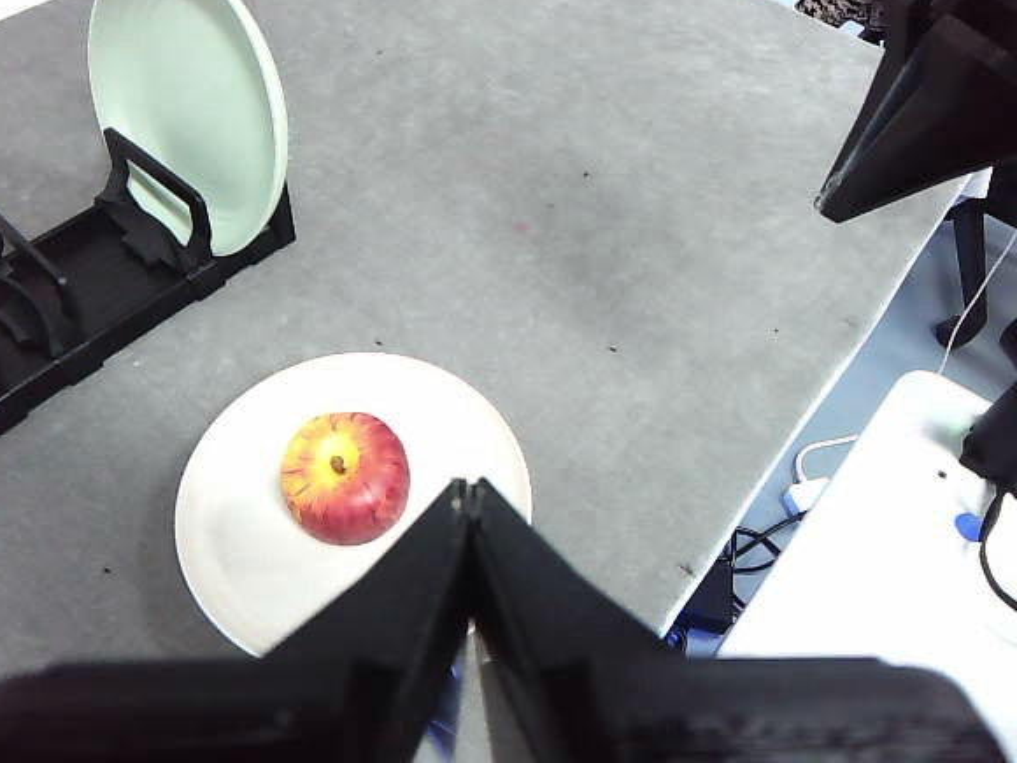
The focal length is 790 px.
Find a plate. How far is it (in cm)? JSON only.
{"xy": [258, 574], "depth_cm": 45.0}
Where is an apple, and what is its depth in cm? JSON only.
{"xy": [344, 469], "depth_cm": 46.2}
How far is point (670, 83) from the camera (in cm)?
76.3
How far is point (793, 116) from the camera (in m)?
0.741
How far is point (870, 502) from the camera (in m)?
0.513
